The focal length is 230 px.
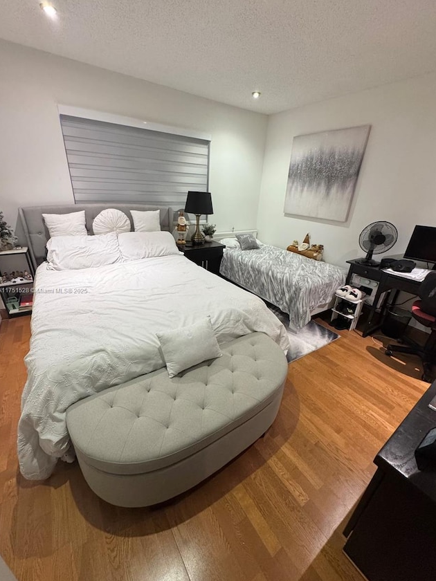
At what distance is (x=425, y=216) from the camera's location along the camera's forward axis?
2.44 m

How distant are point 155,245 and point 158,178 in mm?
1088

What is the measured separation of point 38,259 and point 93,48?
2.10 metres

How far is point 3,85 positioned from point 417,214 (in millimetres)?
4228

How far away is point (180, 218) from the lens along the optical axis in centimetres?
325

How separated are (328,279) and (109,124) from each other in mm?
3048

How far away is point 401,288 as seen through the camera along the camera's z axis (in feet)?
7.53

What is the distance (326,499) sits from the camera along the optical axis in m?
1.24

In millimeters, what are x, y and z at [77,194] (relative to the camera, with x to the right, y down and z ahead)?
(-1648, -1132, 2764)

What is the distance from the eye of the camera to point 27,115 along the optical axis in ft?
7.56

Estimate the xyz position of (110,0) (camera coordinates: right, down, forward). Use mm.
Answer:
(-693, -1865, 1515)

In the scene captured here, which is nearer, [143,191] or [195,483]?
[195,483]

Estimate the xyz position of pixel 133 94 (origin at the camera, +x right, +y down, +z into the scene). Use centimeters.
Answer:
(-96, -224, 269)

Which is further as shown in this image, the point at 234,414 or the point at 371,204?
the point at 371,204

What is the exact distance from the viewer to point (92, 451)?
3.13ft

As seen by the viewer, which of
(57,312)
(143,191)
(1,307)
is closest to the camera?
(57,312)

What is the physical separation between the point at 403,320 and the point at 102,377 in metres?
3.16

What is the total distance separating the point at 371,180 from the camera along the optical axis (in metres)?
2.77

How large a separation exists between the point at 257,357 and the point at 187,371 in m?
0.45

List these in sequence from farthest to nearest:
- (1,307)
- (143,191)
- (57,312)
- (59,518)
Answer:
1. (143,191)
2. (1,307)
3. (57,312)
4. (59,518)

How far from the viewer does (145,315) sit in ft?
5.18

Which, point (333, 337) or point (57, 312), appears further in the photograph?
point (333, 337)

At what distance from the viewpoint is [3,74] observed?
212cm
